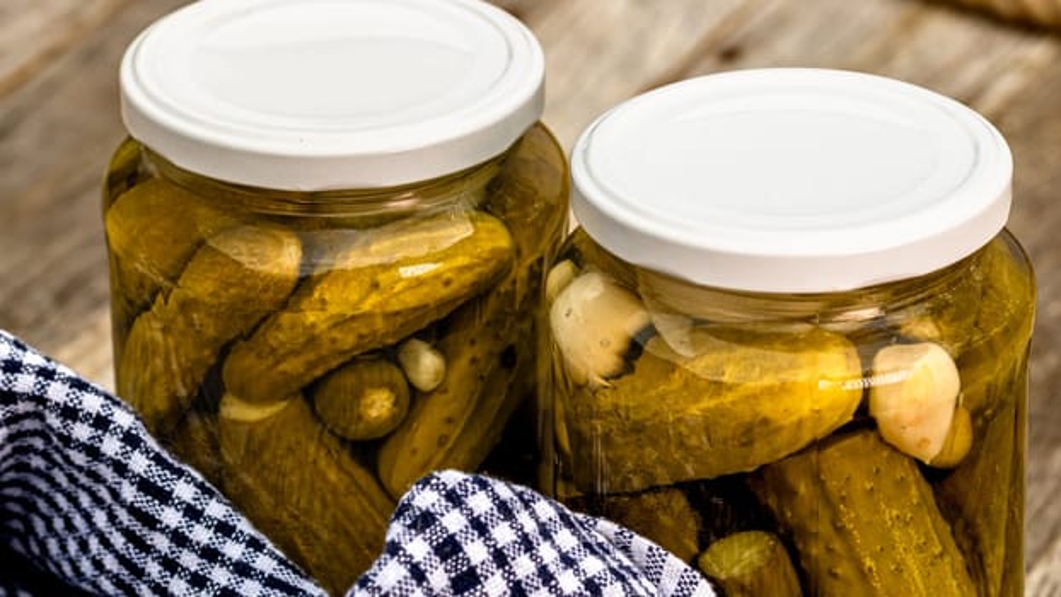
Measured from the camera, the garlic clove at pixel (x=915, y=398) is 440 mm away.
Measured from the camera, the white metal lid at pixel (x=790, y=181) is 452 mm away.
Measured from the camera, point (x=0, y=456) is 502 mm away.
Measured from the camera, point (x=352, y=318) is 475 mm away.
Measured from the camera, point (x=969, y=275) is 466 mm away.
